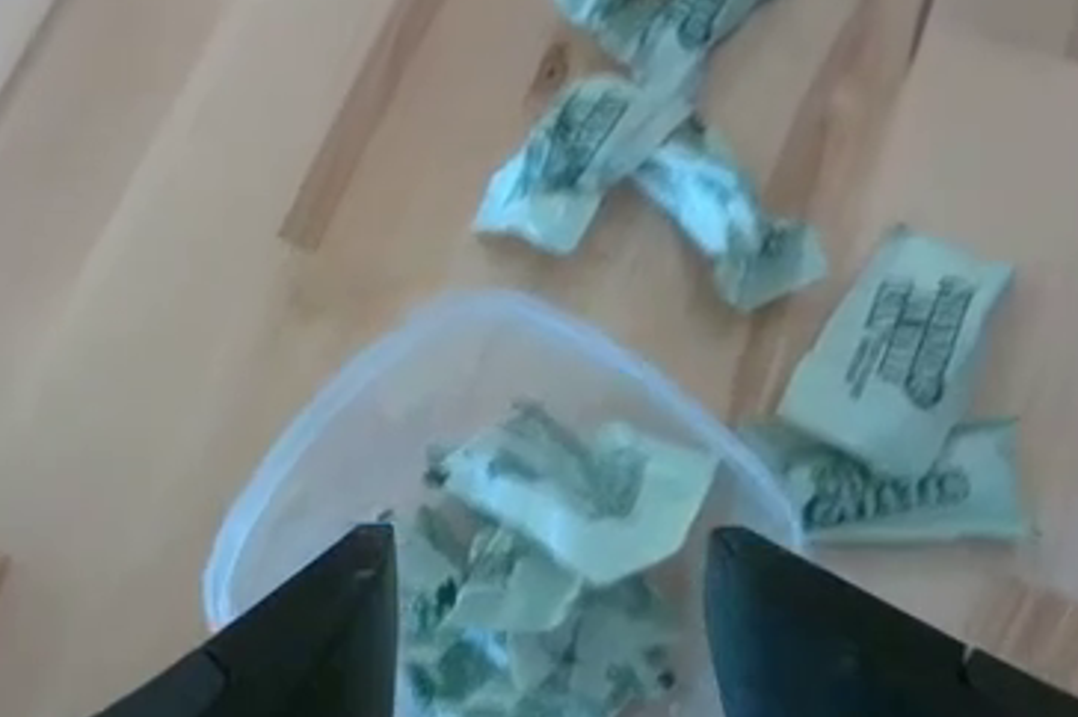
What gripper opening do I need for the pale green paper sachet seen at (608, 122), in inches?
Something like 1 in.
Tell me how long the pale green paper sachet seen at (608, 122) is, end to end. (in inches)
Looks like 2 in.
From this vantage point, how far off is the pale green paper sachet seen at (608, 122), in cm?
Somewhere near 22 cm.
